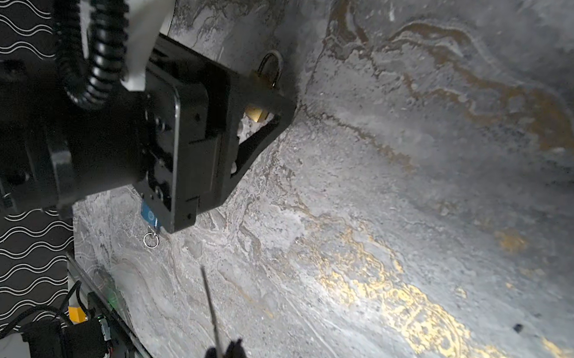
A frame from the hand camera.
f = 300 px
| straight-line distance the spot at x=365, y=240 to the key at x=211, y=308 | 162 mm |
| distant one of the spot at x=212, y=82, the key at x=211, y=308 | the key at x=211, y=308 |
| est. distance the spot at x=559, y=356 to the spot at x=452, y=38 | 122 mm |
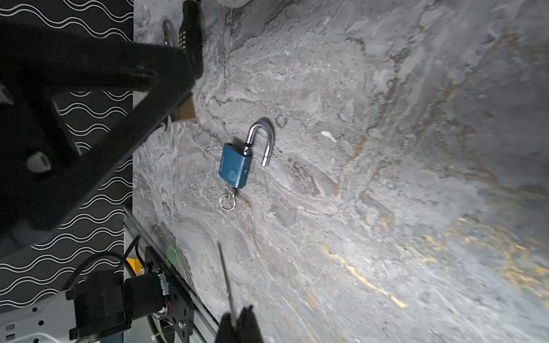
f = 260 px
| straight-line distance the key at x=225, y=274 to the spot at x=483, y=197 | 256 mm |
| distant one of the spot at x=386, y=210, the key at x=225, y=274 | the key at x=225, y=274 |
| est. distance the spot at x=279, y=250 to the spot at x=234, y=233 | 72 mm |
